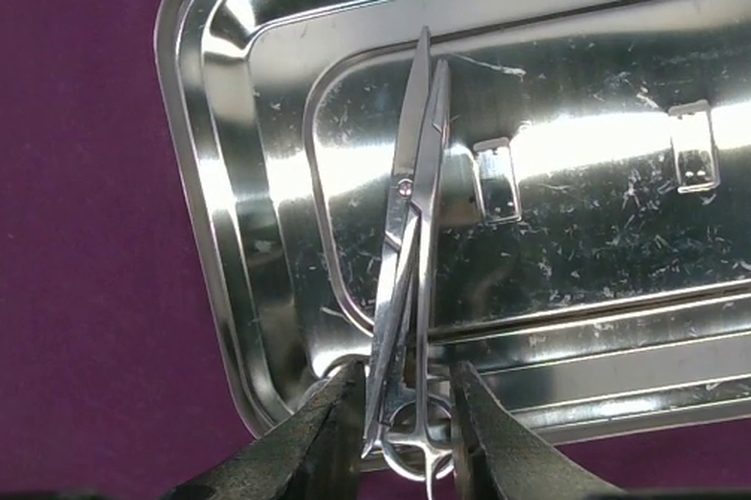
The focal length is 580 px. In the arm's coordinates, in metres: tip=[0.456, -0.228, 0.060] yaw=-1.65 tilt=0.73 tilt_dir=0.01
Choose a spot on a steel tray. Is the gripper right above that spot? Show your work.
Steel tray: at (675, 239)
Where the gripper would land: (419, 344)
Gap right in the picture ~ 0.078 m
Gap up in the picture ~ 0.031 m
Picture right, in the arm's axes = (cos(yaw), sin(yaw)) = (cos(-1.65), sin(-1.65)) = (-0.079, -0.997)
Picture up, in the arm's axes = (-sin(yaw), cos(yaw)) = (0.997, -0.079)
Move = gap right * picture right + gap up * picture up = 0.078 * (-0.079, -0.997) + 0.031 * (0.997, -0.079) = (0.025, -0.080) m
Target = tip + move = (0.456, -0.228) + (0.025, -0.080) = (0.481, -0.308) m
Distance to move = sqrt(0.025**2 + (-0.080)**2) = 0.084 m
Lined up (within 0.02 m)? 0.084 >= 0.02, so no
